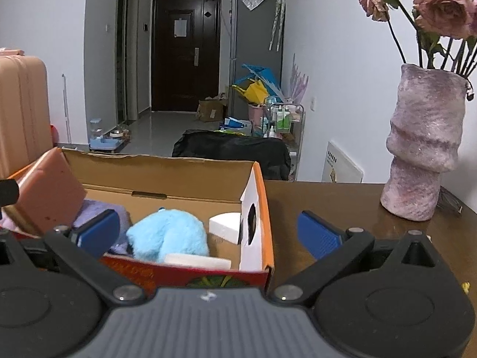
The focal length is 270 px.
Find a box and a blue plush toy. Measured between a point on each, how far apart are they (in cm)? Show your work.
Box: pixel (205, 188), depth ≈ 41.3 cm
Blue plush toy: pixel (167, 232), depth ≈ 28.1 cm
Difference in the image plane ≈ 4.8 cm
Depth difference = 41.3 - 28.1 = 13.2 cm
Total distance = sqrt(difference in the image plane^2 + depth difference^2) = sqrt(4.8^2 + 13.2^2) = 14.0 cm
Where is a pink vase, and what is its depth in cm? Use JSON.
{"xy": [424, 140], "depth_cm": 30.4}
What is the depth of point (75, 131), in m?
2.66
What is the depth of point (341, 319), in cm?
4.3
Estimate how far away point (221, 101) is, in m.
4.18
